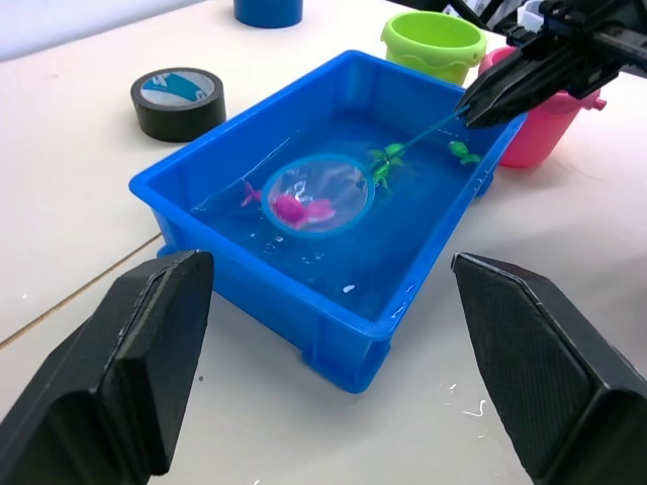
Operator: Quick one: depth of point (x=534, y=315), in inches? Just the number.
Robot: 2.6
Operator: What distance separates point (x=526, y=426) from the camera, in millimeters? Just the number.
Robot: 68
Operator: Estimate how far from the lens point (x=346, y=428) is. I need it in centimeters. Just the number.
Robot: 21.2
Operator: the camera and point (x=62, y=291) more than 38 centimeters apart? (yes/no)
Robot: no
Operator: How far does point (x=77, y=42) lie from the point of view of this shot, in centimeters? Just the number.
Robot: 52.1
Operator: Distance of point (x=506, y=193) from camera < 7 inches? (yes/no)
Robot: no
